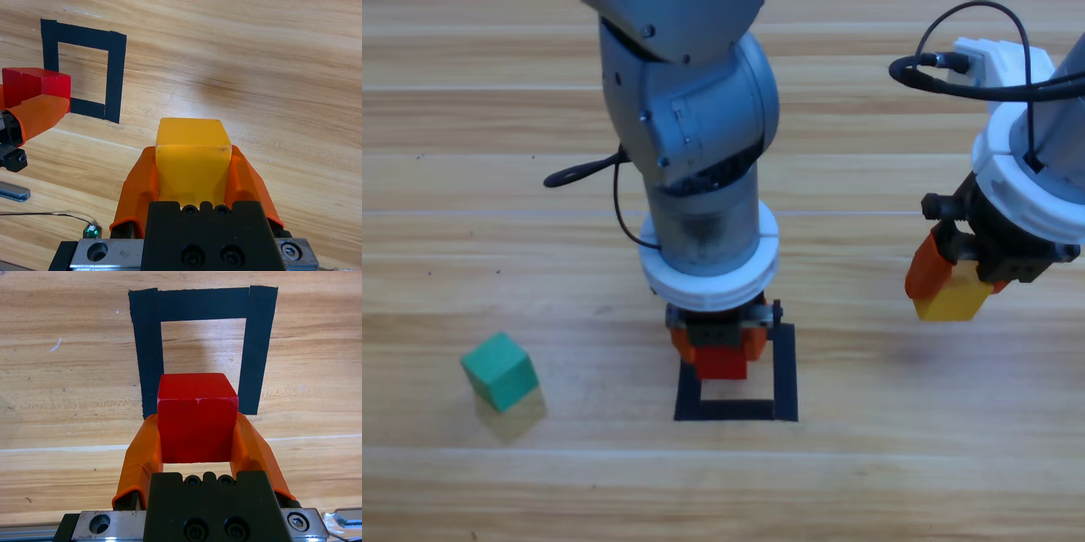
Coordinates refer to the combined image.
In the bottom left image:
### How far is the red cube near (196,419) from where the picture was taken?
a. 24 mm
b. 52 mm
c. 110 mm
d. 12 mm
c

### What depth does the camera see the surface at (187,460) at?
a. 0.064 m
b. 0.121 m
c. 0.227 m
b

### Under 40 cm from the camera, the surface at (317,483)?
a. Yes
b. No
a

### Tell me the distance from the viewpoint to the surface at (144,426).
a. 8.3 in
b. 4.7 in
b

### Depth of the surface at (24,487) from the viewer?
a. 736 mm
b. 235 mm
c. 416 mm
b

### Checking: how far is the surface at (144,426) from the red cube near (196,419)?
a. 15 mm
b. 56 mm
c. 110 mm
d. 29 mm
d

